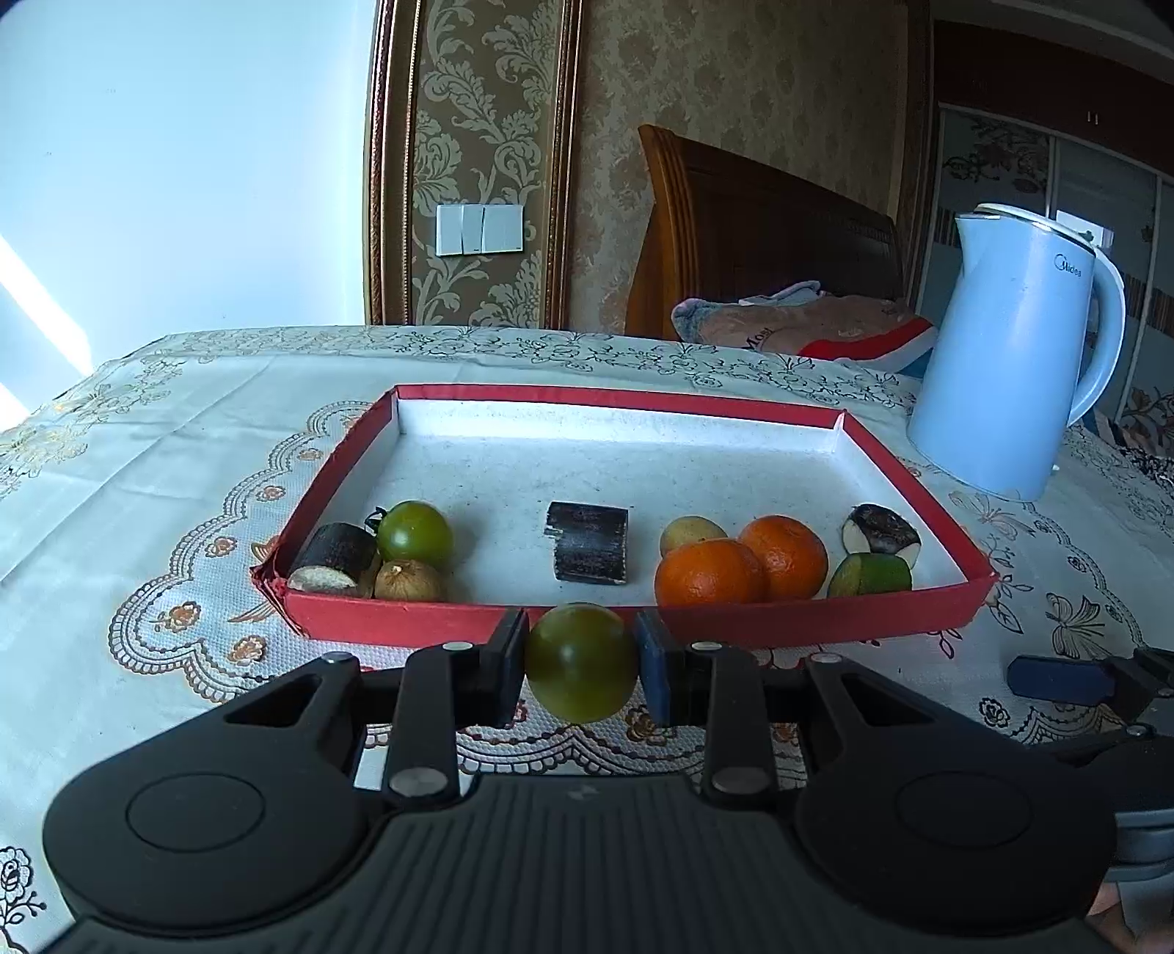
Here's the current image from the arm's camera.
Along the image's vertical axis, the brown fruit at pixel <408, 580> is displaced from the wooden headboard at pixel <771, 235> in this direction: down.
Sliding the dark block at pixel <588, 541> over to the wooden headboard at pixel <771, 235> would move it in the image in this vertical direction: up.
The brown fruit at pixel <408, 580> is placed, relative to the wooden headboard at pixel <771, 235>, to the left in this shot.
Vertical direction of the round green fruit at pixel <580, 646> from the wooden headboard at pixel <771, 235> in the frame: down
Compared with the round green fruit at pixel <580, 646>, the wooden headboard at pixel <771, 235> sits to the right in the photo.
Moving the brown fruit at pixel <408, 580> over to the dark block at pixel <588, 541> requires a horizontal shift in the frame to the right.
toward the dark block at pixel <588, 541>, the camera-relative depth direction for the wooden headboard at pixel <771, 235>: closer
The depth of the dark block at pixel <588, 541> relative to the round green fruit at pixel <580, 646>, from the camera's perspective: farther.
